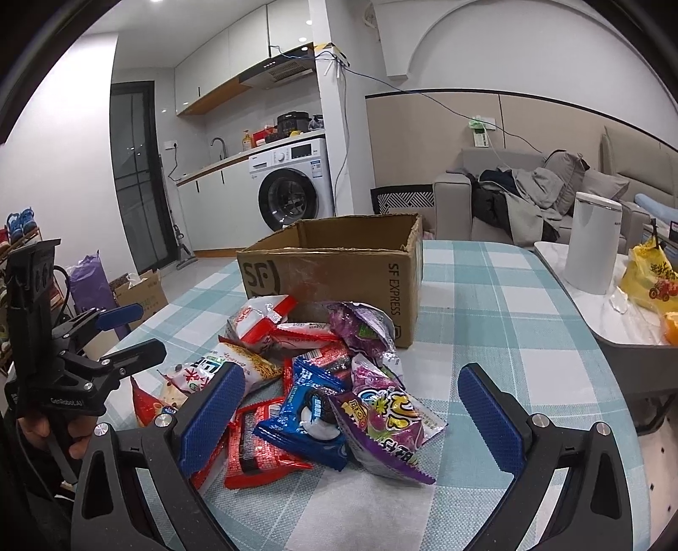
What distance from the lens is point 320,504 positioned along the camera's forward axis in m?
0.138

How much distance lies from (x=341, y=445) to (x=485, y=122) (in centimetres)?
228.2

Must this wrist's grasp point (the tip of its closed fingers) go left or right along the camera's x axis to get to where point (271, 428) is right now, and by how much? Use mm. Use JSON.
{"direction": "left", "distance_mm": 56}

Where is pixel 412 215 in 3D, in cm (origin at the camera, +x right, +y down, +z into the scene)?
(9.3, -11.6, 37.1)

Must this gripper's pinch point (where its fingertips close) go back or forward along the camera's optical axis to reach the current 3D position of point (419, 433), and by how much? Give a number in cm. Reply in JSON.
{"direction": "forward", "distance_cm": 2.3}

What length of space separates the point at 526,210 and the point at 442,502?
4.934ft

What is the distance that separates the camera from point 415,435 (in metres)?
0.149

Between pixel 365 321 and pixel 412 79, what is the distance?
7.907 ft

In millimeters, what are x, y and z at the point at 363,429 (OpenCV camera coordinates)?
(8, 84, 145)

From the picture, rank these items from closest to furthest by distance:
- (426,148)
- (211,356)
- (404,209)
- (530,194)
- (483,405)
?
(483,405)
(211,356)
(530,194)
(426,148)
(404,209)

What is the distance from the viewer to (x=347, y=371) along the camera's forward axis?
0.227m

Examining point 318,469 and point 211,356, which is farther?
point 211,356

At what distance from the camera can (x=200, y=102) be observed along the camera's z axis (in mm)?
1860

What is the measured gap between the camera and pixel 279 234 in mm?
394

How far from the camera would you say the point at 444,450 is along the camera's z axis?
6.55 inches

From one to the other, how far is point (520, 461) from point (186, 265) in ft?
10.462

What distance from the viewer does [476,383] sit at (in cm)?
8.7

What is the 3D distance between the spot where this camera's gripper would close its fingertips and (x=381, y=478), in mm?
104

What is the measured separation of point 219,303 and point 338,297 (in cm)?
28.5

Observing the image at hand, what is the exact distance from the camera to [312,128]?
174.9 cm

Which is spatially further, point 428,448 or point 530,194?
point 530,194

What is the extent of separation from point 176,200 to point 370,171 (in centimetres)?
217.4

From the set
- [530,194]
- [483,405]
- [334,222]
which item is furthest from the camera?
[530,194]

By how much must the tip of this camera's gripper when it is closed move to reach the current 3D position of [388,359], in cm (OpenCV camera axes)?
(3.5, 2.6, 11.0)

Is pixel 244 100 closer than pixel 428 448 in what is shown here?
No

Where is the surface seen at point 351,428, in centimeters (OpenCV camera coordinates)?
(0.1, 7.7, 13.3)

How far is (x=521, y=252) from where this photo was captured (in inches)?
19.93
